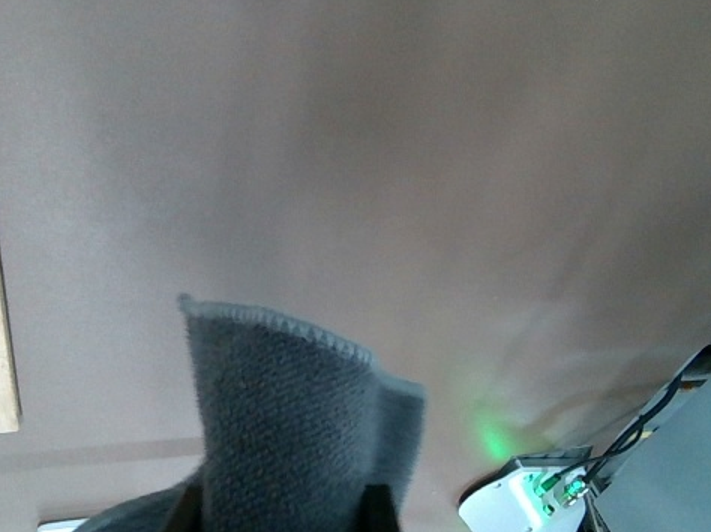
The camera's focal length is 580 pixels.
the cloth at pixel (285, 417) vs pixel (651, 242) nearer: the cloth at pixel (285, 417)
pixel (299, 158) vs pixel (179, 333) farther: pixel (179, 333)
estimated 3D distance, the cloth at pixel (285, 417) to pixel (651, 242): 59 centimetres
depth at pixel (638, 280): 66 centimetres
